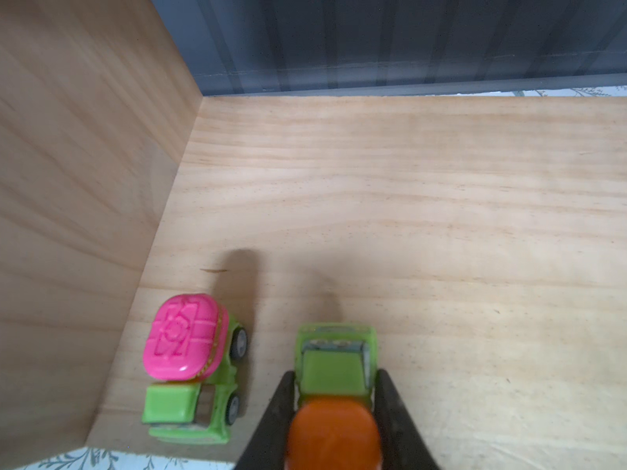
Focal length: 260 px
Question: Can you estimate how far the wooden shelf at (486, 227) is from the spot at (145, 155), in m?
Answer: 0.188 m

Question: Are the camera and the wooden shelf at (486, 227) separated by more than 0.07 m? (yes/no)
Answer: Yes

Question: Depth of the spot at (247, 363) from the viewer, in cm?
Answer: 12.7 cm

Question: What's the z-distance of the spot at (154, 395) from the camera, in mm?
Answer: 98 mm

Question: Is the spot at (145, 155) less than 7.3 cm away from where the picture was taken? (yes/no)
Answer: No

